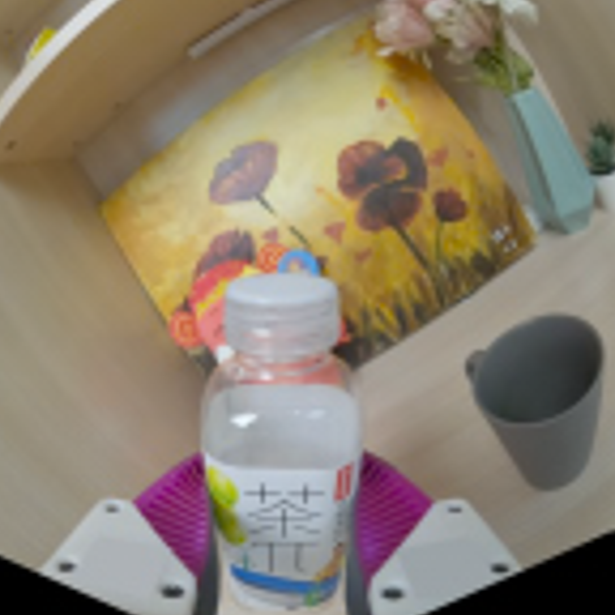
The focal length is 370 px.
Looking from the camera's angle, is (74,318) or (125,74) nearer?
(74,318)

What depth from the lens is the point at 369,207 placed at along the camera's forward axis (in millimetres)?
451

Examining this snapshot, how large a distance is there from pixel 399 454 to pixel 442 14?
1.444ft

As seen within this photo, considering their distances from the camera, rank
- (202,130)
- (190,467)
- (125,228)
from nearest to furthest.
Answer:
(190,467) < (202,130) < (125,228)

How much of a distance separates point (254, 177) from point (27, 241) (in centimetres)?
28.9

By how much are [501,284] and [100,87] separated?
1.885 ft

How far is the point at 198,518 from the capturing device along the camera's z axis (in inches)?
3.64

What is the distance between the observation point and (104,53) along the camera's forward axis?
28.4cm

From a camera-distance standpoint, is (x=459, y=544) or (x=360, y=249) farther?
(x=360, y=249)

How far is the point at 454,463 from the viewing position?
28.5 centimetres

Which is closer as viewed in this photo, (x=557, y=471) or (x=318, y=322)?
(x=318, y=322)

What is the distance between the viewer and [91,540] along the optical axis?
70mm

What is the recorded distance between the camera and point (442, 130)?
0.42 meters

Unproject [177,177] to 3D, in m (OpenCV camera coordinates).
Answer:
(-0.175, -0.178, 0.466)

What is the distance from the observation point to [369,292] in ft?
1.54

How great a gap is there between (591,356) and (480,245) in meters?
0.30

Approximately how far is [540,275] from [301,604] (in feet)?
1.46

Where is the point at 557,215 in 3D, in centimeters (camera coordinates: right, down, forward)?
(33.6, -11.9, 40.3)

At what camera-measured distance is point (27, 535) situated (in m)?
0.16

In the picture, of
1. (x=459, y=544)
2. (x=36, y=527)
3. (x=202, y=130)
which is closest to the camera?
(x=459, y=544)

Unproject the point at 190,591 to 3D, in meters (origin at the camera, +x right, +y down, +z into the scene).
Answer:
(-0.024, 0.062, 0.060)

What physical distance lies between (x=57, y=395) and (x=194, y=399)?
8.49 inches

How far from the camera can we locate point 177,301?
500 millimetres
